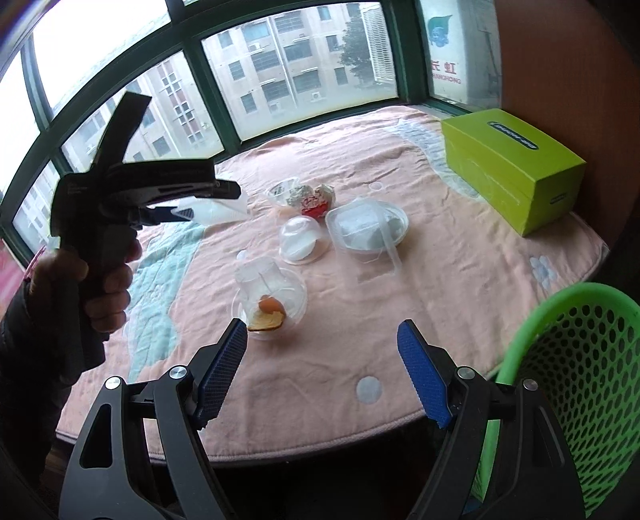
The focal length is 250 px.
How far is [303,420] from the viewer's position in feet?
0.58

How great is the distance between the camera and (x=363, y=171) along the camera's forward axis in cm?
41.6

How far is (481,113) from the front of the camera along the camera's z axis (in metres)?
0.30

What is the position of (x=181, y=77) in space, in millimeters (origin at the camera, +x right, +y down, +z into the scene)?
(-410, -525, 482)

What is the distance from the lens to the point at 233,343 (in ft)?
0.33

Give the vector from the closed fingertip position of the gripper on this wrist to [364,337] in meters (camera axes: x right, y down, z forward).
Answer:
(0.038, 0.037, 0.090)

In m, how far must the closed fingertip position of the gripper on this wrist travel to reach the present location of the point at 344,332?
0.11

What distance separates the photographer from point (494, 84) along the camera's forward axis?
62.2 cm

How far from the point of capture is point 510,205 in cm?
24.3

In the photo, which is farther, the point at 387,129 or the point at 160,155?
the point at 160,155

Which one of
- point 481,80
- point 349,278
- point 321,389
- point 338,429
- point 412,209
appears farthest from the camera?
point 481,80

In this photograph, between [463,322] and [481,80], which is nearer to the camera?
[463,322]

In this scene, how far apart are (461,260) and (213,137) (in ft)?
2.44

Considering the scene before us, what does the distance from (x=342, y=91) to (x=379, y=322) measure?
0.74m

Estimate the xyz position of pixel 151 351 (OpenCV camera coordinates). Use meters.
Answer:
(-0.237, 0.129, 0.263)

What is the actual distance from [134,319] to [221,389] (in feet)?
1.20

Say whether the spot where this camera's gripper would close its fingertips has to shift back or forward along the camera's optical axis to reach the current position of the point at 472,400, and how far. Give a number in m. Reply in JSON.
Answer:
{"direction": "back", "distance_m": 0.072}

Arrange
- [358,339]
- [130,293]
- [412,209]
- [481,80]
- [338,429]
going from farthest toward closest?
1. [481,80]
2. [130,293]
3. [412,209]
4. [358,339]
5. [338,429]

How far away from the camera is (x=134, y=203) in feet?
0.46

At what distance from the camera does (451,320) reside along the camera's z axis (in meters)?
0.20

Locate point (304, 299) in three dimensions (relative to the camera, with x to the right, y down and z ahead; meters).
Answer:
(-0.020, 0.045, 0.266)

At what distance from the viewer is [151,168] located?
12.6 centimetres

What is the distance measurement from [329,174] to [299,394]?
364mm

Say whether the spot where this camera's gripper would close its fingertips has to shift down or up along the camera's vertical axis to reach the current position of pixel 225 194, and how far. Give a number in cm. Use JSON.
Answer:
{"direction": "up", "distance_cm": 9.6}

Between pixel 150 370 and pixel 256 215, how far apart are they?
0.984ft

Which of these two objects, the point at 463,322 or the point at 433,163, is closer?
the point at 463,322

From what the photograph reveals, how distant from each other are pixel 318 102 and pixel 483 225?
646 mm
